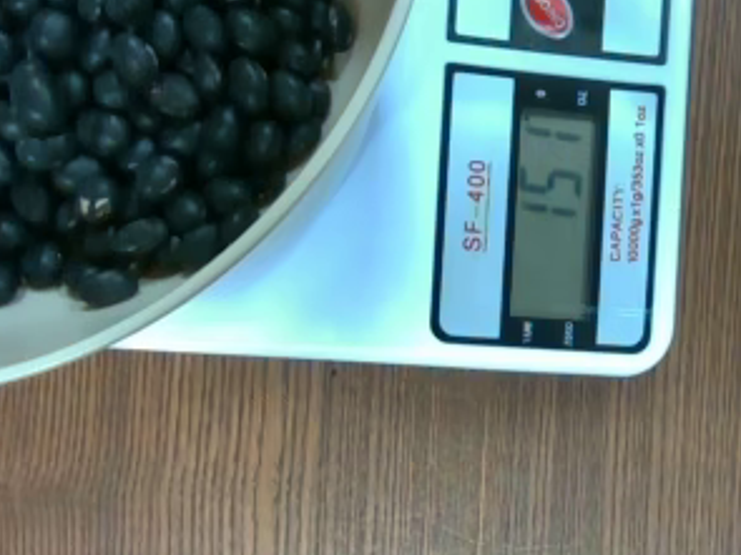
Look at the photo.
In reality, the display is 2.0 centimetres wide.
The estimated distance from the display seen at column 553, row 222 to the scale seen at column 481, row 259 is 2.1 centimetres.
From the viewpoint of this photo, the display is 20.2 centimetres away.
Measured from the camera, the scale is 19.9 centimetres away.
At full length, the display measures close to 5.0 centimetres.
